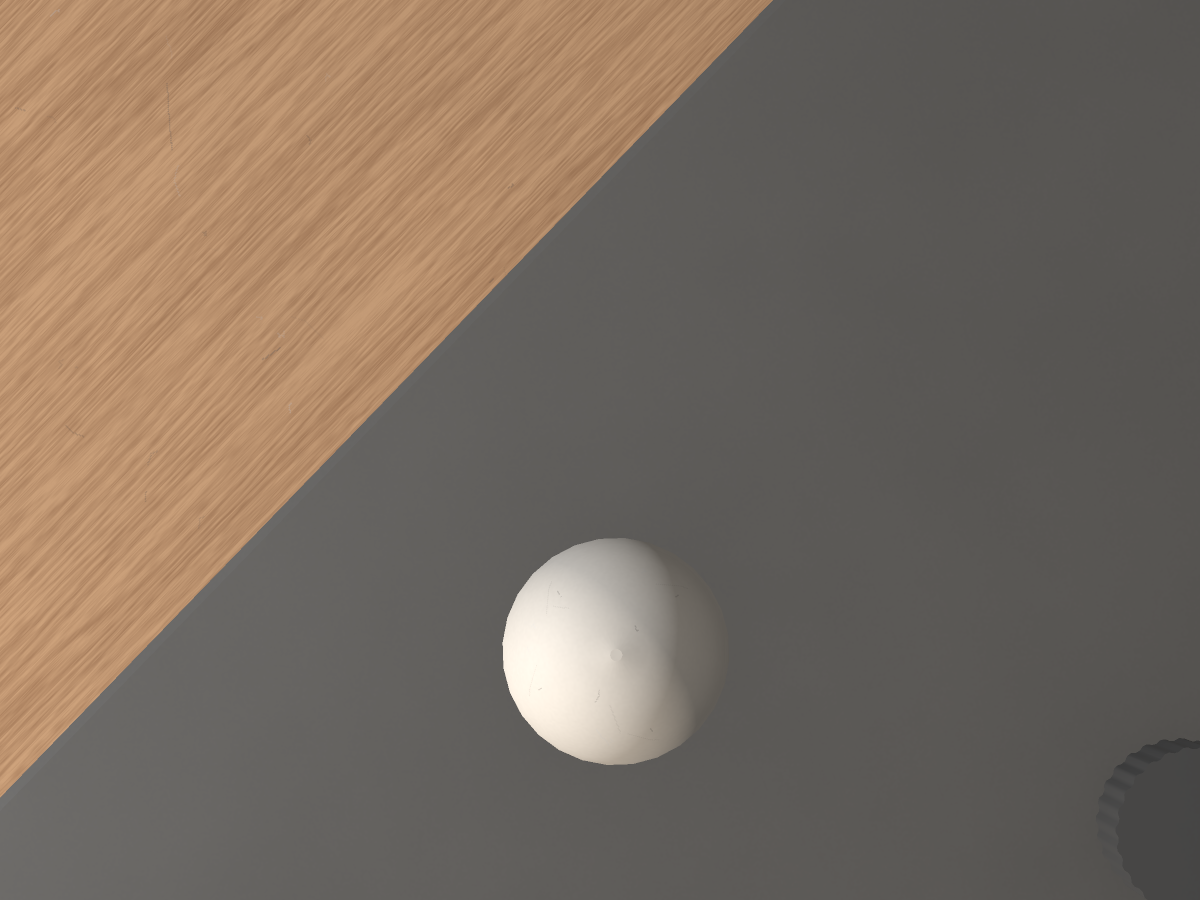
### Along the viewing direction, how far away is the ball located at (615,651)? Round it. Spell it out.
fifty-six centimetres

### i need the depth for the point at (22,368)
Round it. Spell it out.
one hundred thirty-nine centimetres

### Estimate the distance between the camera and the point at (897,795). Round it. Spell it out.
sixty centimetres

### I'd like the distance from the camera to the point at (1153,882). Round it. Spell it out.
fifty-eight centimetres

